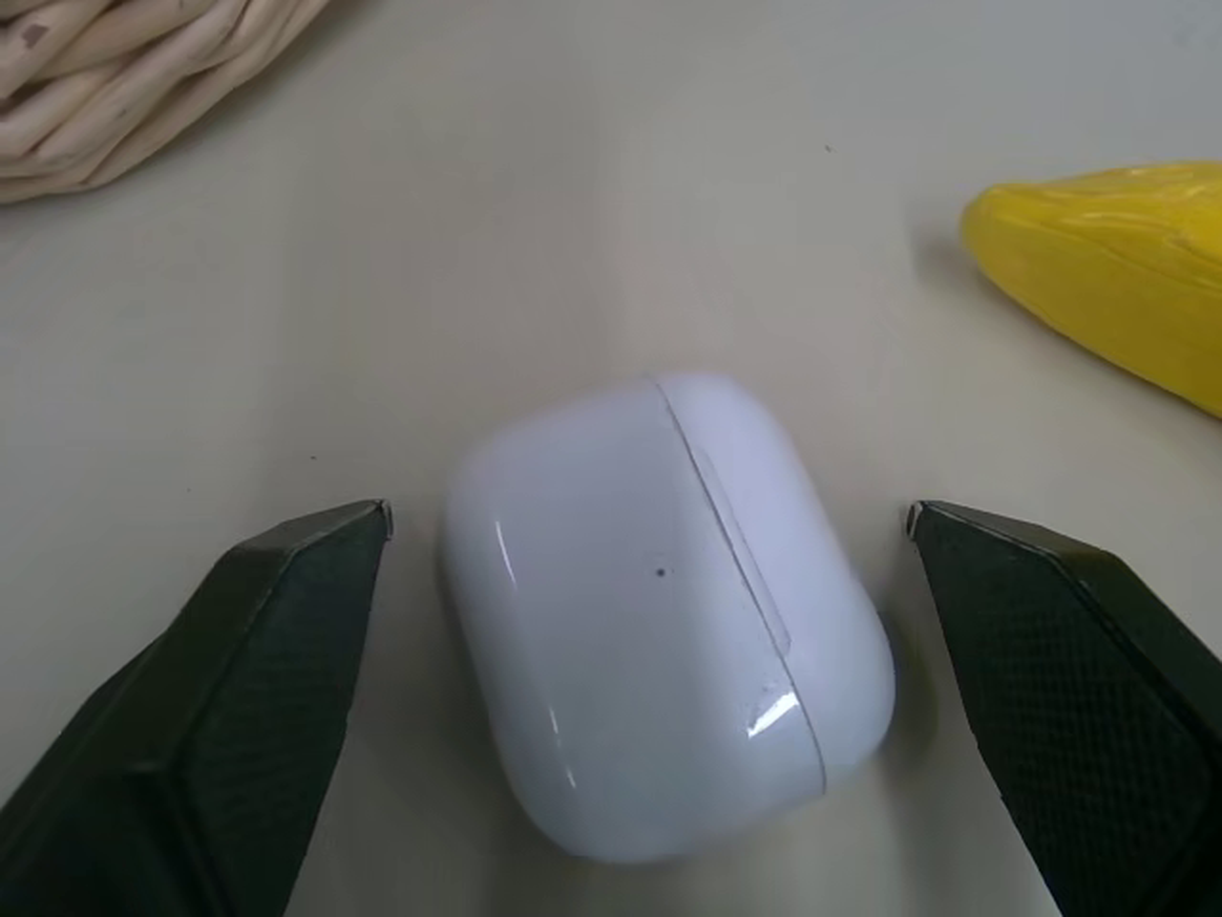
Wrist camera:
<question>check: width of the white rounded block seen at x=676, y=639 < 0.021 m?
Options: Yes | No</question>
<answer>No</answer>
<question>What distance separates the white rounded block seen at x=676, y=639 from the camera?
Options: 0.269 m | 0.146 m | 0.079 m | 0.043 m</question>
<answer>0.079 m</answer>
